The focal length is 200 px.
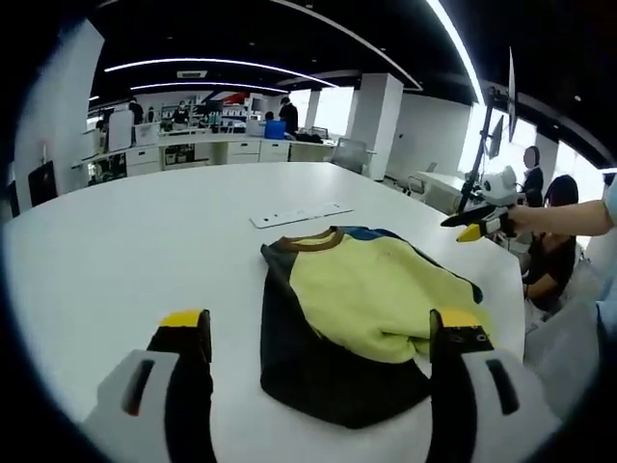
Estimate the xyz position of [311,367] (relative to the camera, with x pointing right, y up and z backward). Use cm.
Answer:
(-0.6, -14.3, -17.2)

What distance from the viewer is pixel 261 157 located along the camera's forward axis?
227.0cm

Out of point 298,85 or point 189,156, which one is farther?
point 298,85

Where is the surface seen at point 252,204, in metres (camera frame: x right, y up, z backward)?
(-0.171, 0.057, -0.510)

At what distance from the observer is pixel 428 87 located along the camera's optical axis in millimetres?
3530

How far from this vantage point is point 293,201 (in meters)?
0.573

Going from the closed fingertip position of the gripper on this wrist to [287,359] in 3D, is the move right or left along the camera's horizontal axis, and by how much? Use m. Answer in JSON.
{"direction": "left", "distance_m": 0.028}

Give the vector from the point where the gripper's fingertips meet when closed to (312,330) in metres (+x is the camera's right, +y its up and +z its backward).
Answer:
(-0.003, -0.066, -0.083)

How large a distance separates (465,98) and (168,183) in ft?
17.713

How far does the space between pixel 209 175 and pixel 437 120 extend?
5068mm

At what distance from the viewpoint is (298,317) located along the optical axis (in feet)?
0.725

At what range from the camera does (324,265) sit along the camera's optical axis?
332 millimetres

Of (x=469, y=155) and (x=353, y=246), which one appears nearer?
(x=353, y=246)

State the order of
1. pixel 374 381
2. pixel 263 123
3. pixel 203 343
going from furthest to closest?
pixel 263 123 → pixel 374 381 → pixel 203 343

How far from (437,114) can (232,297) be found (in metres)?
5.360

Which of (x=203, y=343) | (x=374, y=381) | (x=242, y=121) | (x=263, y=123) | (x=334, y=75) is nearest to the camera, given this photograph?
(x=203, y=343)

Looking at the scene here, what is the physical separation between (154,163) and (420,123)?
5.253 m

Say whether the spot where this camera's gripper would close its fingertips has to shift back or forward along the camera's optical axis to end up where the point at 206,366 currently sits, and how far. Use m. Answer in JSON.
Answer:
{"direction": "back", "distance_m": 0.059}

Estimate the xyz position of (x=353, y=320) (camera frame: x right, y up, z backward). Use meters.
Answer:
(0.041, -0.109, -0.216)

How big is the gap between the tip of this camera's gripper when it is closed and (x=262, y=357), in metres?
0.108

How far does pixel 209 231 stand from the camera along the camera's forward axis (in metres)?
0.369

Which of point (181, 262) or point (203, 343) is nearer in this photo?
point (203, 343)

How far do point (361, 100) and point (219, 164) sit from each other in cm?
346.0

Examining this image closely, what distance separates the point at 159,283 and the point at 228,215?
0.792 feet

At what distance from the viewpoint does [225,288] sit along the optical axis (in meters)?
0.253

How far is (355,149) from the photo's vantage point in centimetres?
283.5

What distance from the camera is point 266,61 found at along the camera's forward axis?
3678 millimetres
